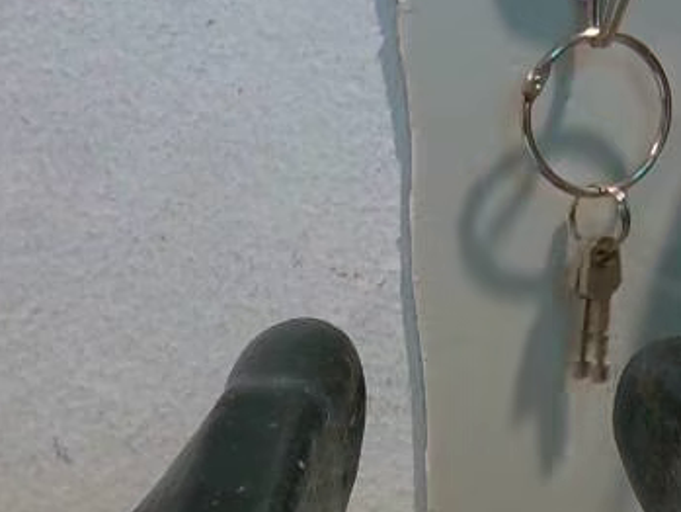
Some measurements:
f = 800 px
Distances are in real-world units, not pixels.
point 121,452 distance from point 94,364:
2.5 centimeters
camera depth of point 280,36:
20.0 centimeters
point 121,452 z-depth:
21.8 centimeters
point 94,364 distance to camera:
21.3 centimeters
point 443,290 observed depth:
21.1 centimeters
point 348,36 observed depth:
20.1 centimeters
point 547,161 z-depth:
20.5 centimeters
